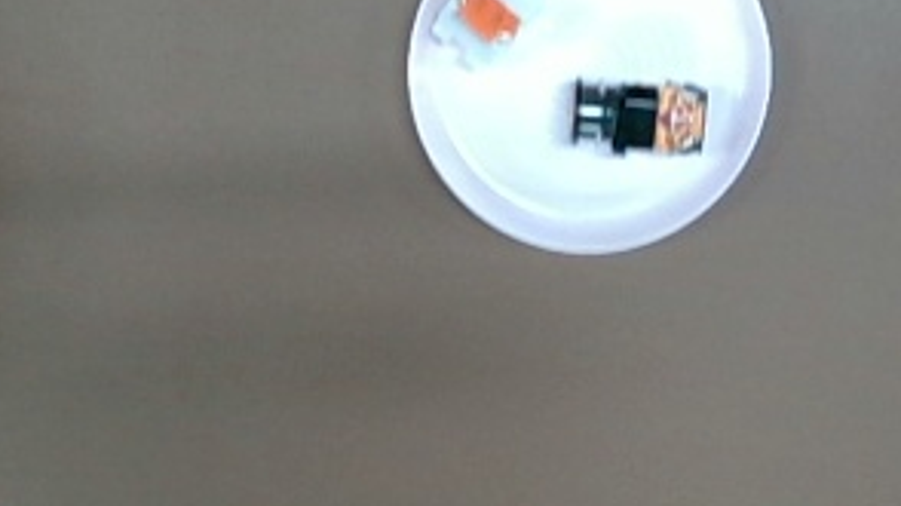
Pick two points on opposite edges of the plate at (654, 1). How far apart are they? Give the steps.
Actual span ≈ 18.5 cm
Opposite edges: (409, 70), (770, 70)
Span in pixels = 770 - 409 = 361 px
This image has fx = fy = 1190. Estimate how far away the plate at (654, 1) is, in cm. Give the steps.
Distance from the camera = focal length * actual span / span in pixels = 1190 * 18.5 / 361 = 61.0 cm
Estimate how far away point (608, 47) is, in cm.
61.6
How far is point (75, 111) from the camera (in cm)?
63.3
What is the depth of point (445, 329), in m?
0.64
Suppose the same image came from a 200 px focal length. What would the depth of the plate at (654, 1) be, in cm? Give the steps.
Distance from the camera = focal length * actual span / span in pixels = 200 * 18.5 / 361 = 10.2 cm
